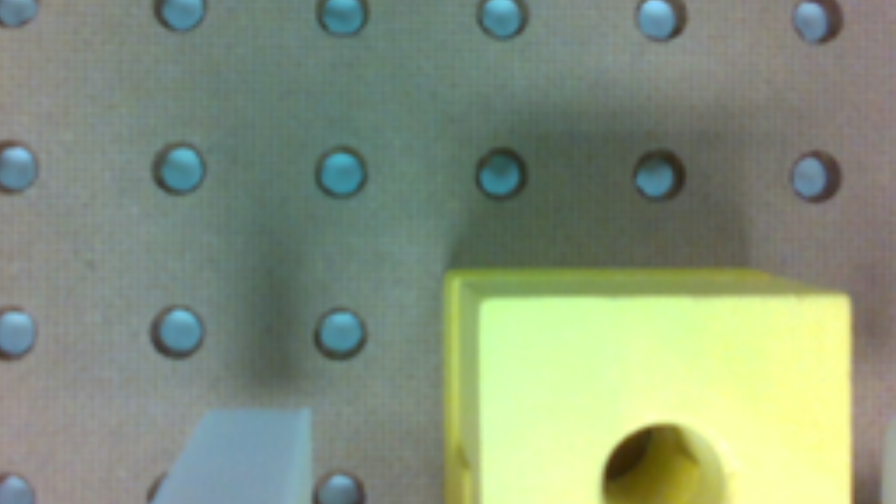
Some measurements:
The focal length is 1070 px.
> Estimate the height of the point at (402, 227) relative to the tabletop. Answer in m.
It's 0.00 m up.
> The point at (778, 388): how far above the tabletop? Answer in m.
It's 0.03 m up.
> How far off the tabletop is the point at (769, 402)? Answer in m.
Its height is 0.03 m.
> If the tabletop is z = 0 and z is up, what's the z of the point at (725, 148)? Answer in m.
Its height is 0.00 m.
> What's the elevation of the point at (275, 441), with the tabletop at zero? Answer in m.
It's 0.03 m up.
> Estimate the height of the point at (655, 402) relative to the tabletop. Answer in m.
It's 0.03 m up.
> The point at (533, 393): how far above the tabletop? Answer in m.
It's 0.03 m up.
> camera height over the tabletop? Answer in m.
The camera is at 0.16 m.
